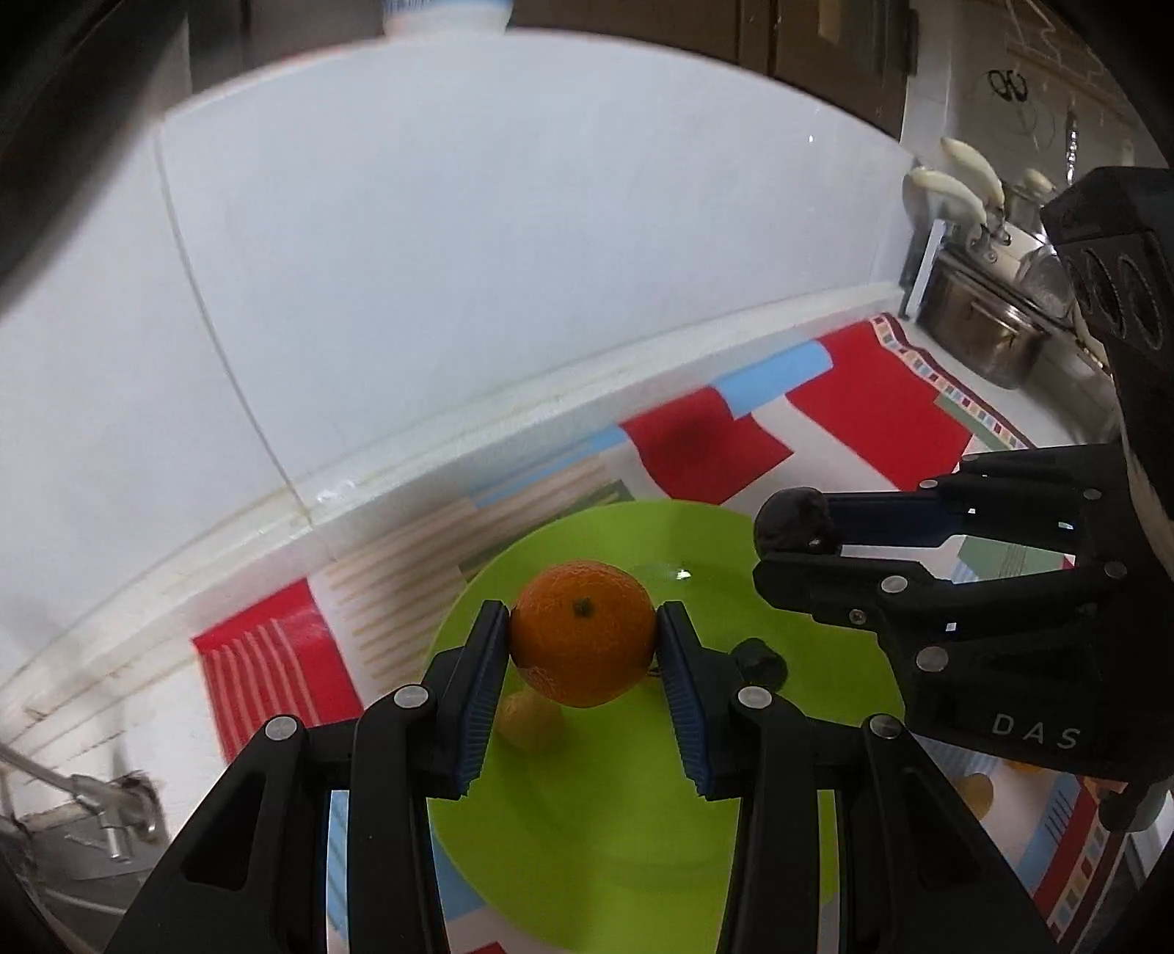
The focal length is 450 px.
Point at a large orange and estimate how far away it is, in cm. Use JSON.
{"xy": [580, 621], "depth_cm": 9.7}
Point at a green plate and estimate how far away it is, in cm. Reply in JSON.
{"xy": [593, 842], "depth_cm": 13.8}
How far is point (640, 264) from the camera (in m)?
0.229
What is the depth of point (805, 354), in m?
0.353
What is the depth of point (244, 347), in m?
0.136
